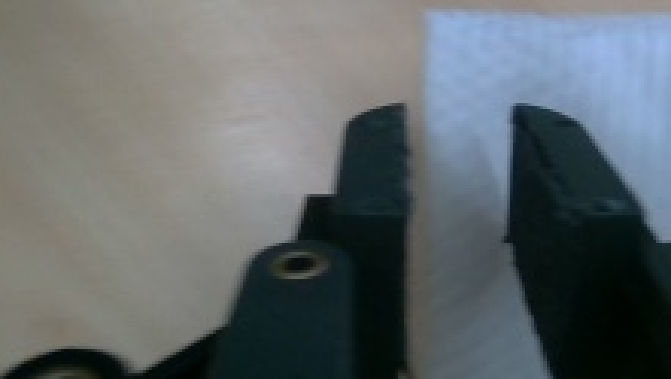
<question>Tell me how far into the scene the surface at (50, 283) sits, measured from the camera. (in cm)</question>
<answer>about 13.2 cm</answer>
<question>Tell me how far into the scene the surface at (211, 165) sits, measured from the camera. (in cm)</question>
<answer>about 14.5 cm</answer>
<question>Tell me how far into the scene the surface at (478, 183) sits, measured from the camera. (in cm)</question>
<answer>about 11.9 cm</answer>
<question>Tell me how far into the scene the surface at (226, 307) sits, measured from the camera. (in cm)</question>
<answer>about 13.2 cm</answer>
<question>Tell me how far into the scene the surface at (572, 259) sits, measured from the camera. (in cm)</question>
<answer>about 7.1 cm</answer>
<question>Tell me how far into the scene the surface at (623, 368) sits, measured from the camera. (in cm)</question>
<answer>about 7.3 cm</answer>
